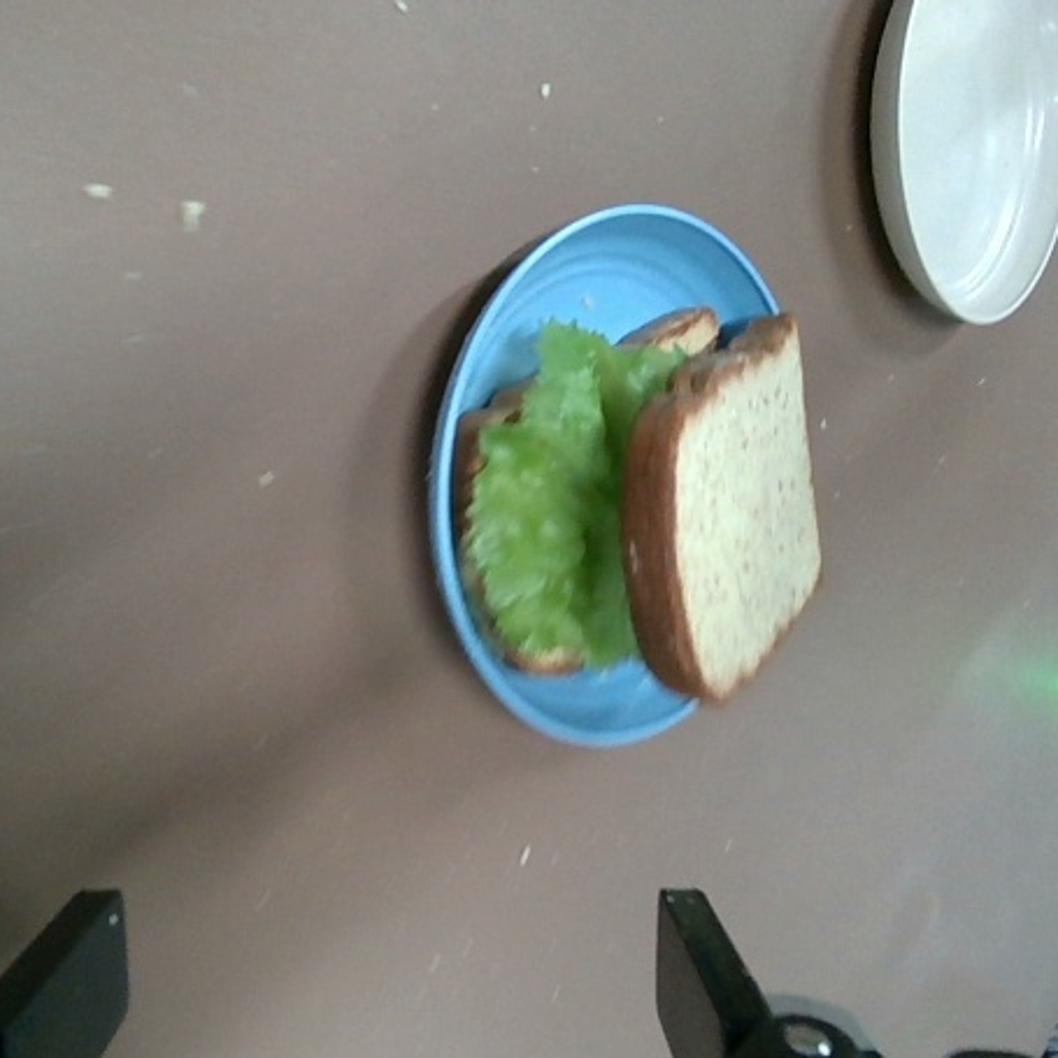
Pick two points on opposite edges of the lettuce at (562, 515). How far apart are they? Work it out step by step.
Real size ≈ 10.9 cm
Endpoints: (542, 651), (590, 332)
Apparent size = √((590 − 542)² + (651 − 332)²) = 323 px
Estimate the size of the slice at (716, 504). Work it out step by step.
Real size ≈ 10.6 cm
Endpoints: (702, 360), (735, 688)
Apparent size = √((735 − 702)² + (688 − 360)²) = 330 px
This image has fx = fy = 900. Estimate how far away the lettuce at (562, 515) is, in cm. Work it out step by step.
Depth = focal length × real size / apparent size = 900 × 10.9 / 323 = 30.4 cm
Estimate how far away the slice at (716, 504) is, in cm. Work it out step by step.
Depth = focal length × real size / apparent size = 900 × 10.6 / 330 = 28.9 cm
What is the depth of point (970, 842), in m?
0.637
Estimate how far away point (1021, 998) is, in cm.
75.3
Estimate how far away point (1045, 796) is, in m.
0.717
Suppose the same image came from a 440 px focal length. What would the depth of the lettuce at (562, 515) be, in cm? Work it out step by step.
Depth = focal length × real size / apparent size = 440 × 10.9 / 323 = 14.8 cm
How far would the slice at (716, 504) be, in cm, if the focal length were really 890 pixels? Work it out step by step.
Depth = focal length × real size / apparent size = 890 × 10.6 / 330 = 28.6 cm
